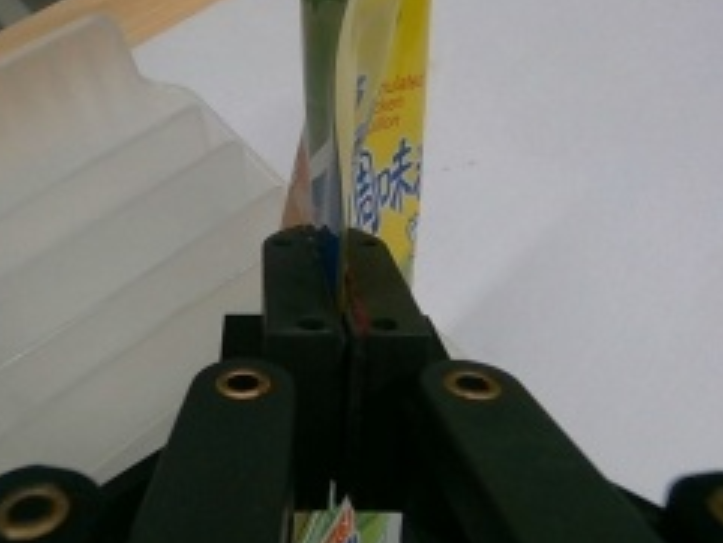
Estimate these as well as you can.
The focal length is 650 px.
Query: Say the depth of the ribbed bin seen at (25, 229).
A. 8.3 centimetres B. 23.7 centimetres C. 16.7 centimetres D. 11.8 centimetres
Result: B
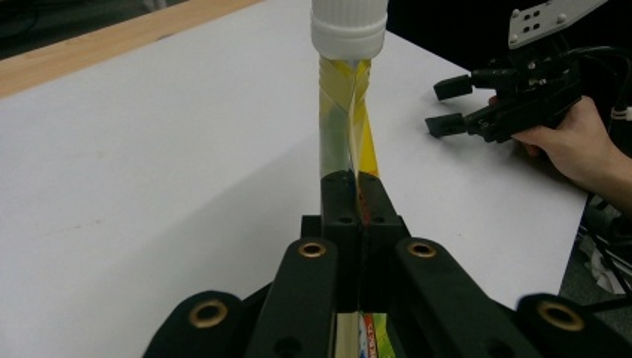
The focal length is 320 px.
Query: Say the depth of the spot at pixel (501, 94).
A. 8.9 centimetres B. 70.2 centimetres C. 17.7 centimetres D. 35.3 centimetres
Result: D
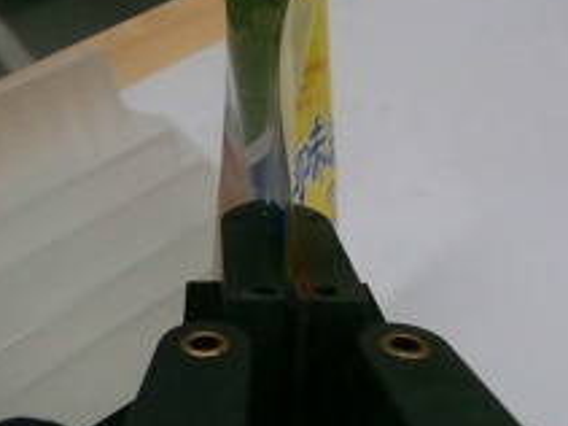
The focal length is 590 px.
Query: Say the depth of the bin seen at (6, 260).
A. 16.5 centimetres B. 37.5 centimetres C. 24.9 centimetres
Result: C
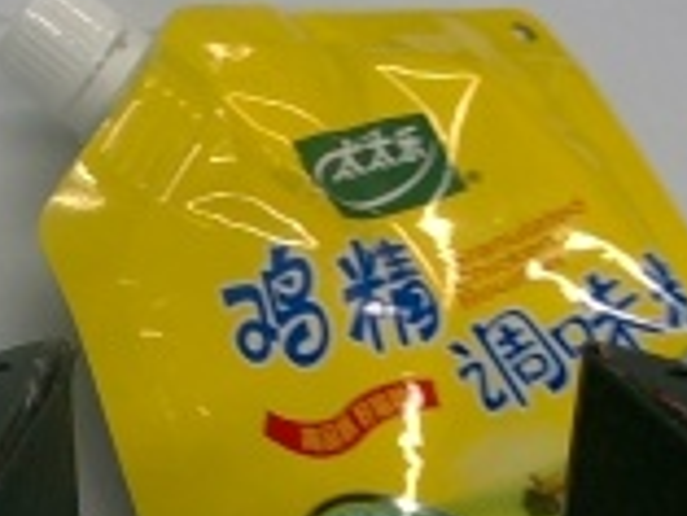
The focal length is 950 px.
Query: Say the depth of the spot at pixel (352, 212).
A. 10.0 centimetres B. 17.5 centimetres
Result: B
